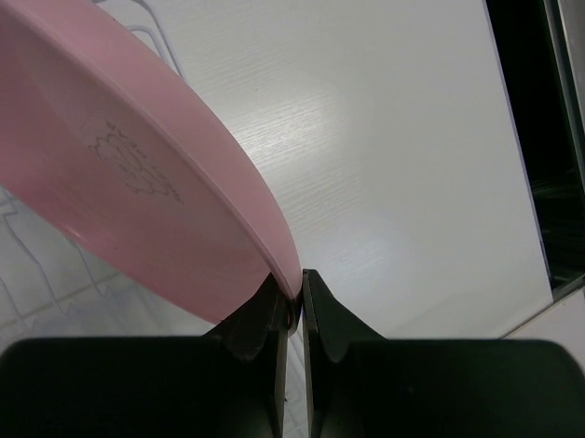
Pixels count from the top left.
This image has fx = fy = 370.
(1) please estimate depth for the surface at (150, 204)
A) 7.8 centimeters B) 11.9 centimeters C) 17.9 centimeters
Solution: C
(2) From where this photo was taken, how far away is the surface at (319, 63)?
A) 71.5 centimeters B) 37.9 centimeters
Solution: B
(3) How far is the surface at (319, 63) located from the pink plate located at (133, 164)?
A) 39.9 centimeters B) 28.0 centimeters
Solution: B
